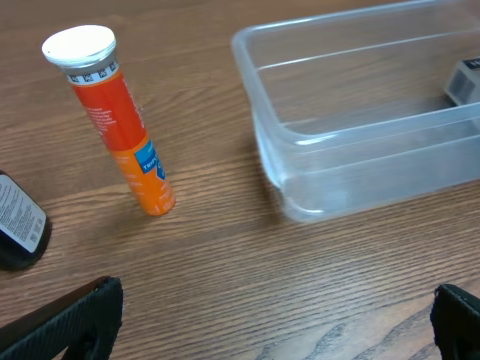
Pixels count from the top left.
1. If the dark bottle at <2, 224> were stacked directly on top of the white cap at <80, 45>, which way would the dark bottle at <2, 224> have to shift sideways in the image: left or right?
right
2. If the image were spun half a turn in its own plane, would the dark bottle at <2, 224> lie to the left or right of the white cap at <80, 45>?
right
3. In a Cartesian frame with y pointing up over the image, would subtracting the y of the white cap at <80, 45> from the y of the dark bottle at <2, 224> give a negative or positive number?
negative
